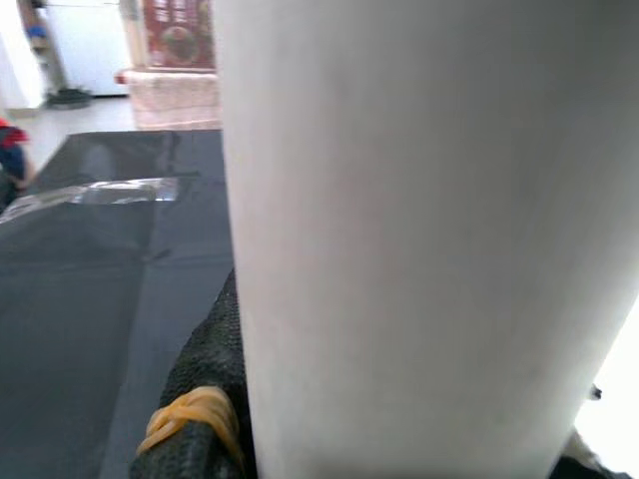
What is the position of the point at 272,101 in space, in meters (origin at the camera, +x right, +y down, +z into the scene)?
(-0.006, -0.016, 0.049)

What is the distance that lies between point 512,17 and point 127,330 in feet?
0.989

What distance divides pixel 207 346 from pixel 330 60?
5.0 centimetres

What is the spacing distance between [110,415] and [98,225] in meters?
0.223

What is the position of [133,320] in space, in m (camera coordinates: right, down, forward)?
(-0.136, 0.064, 0.290)

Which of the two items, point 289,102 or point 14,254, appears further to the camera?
point 14,254

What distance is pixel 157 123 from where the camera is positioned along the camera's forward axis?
1.064 metres

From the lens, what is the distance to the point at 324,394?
5.8cm

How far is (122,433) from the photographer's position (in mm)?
219

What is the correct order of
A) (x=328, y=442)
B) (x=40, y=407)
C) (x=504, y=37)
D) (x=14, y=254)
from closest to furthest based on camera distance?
(x=504, y=37), (x=328, y=442), (x=40, y=407), (x=14, y=254)

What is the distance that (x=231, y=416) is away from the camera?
63mm

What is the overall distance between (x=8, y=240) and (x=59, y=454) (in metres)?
0.243

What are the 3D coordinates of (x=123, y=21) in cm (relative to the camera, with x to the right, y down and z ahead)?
(-50.1, -52.6, 102.1)

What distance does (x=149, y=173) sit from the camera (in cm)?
50.5

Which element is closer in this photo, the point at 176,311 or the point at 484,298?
the point at 484,298

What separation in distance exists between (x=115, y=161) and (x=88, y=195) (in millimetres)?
106

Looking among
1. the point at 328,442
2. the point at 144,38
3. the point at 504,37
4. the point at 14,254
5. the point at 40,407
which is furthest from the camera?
the point at 144,38

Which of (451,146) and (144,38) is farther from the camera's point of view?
(144,38)

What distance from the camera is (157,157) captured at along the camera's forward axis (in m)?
0.551

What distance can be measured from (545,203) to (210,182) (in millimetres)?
473

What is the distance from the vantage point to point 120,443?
8.47 inches

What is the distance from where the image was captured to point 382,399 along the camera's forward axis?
0.057 metres

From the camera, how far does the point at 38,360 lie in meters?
0.258
